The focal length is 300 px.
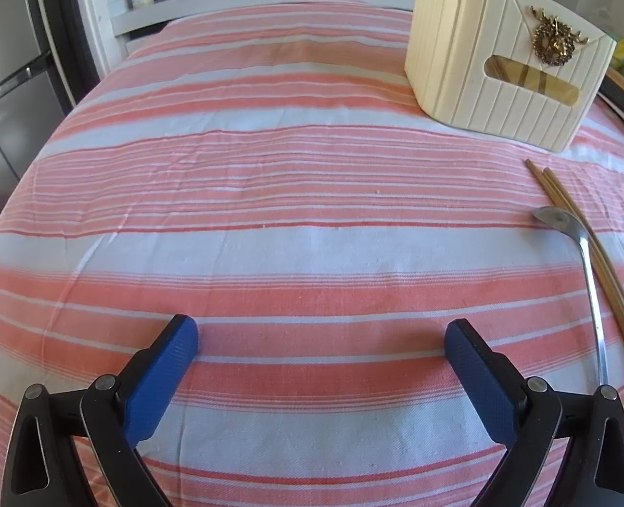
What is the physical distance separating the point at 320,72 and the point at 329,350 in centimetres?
23.0

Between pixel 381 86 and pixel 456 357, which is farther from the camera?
pixel 381 86

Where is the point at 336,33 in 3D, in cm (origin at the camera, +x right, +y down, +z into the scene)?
(3.0, -28.4, 30.7)

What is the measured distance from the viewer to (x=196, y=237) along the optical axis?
0.14 m

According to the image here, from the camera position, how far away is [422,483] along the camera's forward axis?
78mm

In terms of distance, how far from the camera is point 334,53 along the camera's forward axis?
0.854 ft

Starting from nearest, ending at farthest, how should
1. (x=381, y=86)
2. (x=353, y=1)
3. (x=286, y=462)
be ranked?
(x=286, y=462) < (x=381, y=86) < (x=353, y=1)

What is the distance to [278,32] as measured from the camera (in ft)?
1.01

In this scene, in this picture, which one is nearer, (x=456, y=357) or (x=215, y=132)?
(x=456, y=357)

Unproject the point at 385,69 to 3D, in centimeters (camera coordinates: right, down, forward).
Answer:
(7.0, -17.8, 24.2)

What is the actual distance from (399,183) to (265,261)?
0.274 ft

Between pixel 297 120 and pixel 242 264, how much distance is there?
0.372 ft

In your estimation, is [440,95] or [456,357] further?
[440,95]

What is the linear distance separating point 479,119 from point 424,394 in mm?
193

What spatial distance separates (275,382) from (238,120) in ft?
0.55

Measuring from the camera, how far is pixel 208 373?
102 millimetres

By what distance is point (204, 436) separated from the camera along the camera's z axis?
8.8cm

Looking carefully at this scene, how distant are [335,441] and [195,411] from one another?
5.1 cm

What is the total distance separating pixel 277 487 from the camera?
0.08 metres

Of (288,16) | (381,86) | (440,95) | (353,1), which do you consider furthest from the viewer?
(353,1)

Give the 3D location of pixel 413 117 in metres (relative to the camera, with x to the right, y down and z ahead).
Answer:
(0.075, -0.100, 0.194)

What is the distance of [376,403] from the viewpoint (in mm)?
96

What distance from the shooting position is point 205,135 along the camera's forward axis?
179 millimetres
